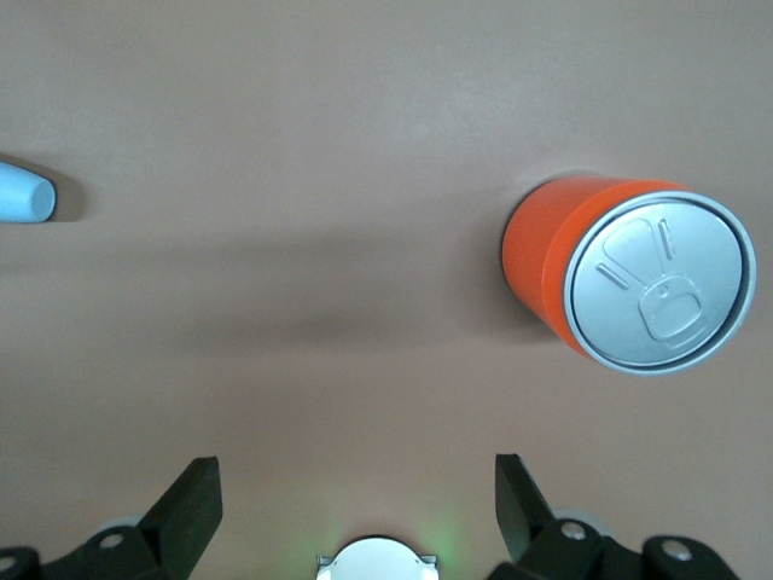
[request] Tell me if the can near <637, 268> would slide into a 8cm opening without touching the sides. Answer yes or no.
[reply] No
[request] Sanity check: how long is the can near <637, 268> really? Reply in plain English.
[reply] That's around 24.6cm.
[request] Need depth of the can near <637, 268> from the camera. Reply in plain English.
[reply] The camera is 39.3cm from the can near <637, 268>.
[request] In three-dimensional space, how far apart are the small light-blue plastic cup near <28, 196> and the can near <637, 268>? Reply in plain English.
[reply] Estimated: 65.0cm.
